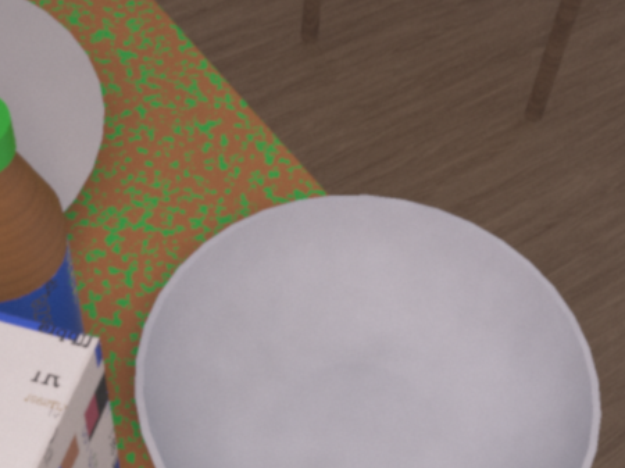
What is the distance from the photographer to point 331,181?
1.529m

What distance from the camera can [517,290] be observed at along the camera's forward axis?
0.469 m

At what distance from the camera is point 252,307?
480 mm

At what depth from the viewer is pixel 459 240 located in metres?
0.480

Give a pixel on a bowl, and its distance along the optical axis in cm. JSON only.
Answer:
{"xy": [367, 397], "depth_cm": 47.6}

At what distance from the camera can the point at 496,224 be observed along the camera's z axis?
150.1 centimetres

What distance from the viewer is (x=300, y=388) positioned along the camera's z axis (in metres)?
0.477

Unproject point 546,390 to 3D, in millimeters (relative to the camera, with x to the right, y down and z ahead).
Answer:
(101, 68, 452)

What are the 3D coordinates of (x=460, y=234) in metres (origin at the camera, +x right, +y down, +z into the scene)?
(0.067, 0.000, 0.477)

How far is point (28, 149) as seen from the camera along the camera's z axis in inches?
21.60

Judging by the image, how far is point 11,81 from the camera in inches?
22.85
